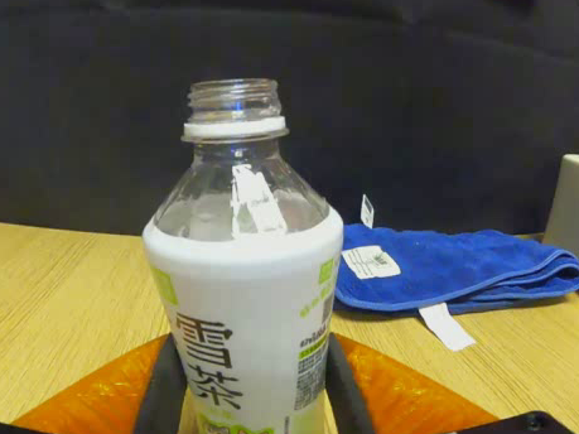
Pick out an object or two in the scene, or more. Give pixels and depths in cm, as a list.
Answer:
- bottle [244, 297]: 9.6 cm

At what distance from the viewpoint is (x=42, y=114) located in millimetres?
410

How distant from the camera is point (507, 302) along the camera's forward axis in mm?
381

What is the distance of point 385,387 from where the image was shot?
0.108 metres

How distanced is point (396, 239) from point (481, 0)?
1.135ft

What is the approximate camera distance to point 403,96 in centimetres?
43.9

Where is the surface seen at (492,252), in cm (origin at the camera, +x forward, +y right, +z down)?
(44.6, 24.6, 5.6)

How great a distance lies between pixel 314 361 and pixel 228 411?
0.114ft

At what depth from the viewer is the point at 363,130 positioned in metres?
0.457

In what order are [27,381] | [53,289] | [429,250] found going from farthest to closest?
[429,250] > [53,289] > [27,381]

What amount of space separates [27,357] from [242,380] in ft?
0.818

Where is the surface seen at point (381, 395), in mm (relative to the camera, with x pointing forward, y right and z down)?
(104, 27, 59)

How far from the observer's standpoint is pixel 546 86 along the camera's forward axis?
0.429 m

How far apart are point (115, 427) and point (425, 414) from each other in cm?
7.9

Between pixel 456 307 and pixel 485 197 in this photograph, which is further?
pixel 485 197

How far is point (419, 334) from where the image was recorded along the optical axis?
0.344 meters

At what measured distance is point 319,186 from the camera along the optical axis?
0.490m
